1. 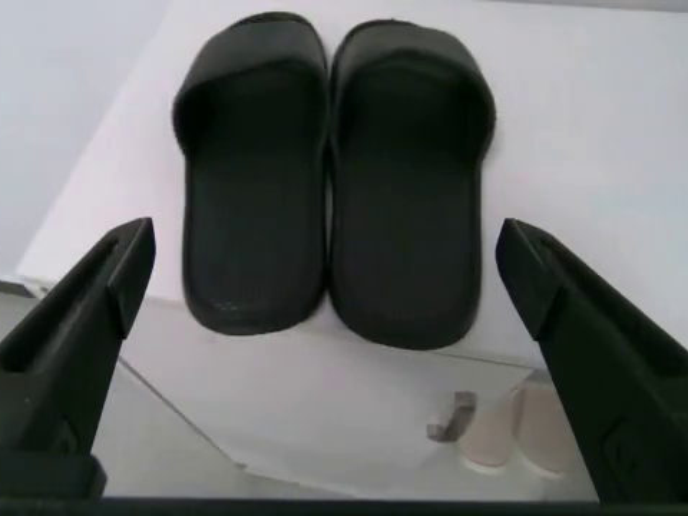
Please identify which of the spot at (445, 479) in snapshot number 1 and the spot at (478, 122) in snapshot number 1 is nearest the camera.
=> spot at (478, 122) in snapshot number 1
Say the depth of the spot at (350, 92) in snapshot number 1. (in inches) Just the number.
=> 10.5
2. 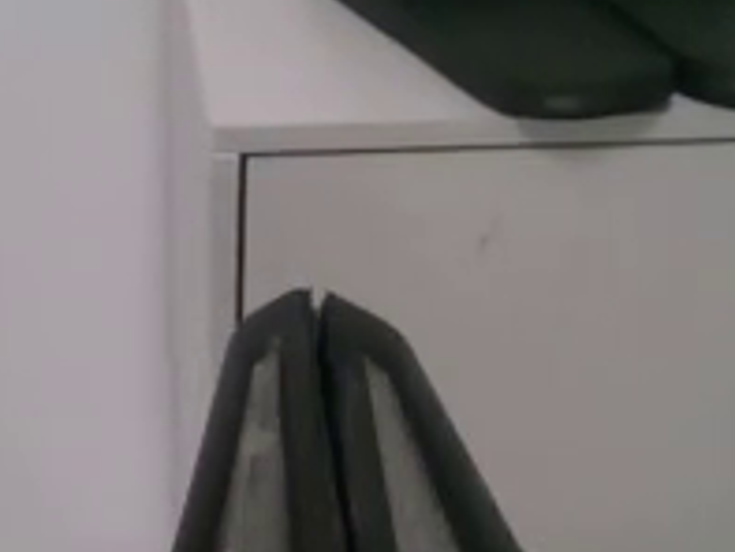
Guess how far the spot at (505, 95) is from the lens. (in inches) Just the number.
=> 15.1
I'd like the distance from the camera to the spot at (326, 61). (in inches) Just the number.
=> 16.2
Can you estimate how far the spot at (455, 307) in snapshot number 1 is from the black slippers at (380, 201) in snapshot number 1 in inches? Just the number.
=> 2.6
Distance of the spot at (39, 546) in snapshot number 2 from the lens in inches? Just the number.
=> 30.8
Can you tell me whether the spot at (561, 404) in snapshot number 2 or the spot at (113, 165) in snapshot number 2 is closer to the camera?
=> spot at (561, 404) in snapshot number 2
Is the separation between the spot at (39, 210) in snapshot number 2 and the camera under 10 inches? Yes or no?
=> no
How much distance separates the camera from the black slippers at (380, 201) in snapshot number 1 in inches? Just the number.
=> 9.9
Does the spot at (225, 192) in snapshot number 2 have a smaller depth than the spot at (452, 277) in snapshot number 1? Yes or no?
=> no
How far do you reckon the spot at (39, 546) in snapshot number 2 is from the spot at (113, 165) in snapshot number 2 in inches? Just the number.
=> 11.1
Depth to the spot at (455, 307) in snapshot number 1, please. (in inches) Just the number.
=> 9.1
